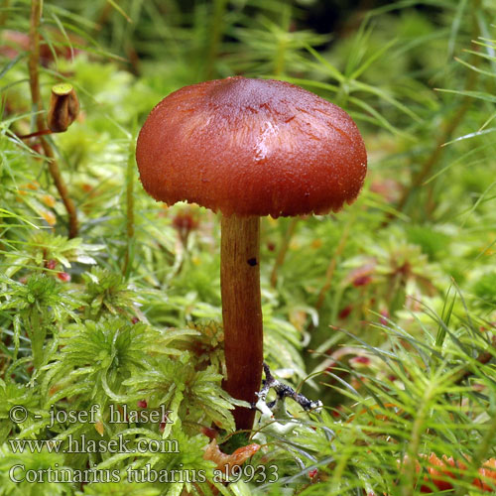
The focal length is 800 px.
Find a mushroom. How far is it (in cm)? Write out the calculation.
Location: (249, 184)
Edge pixels: (243, 428), (252, 79)
Size in pixels = sqrt((252 - 243)**2 + (428 - 79)**2) = 349 px
Real size ~ 5.7 cm
Depth = focal length * real size / size in pixels = 800 * 5.7 / 349 = 13.1 cm
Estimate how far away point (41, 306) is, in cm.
14.5
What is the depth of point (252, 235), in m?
0.144
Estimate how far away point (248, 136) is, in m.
0.128
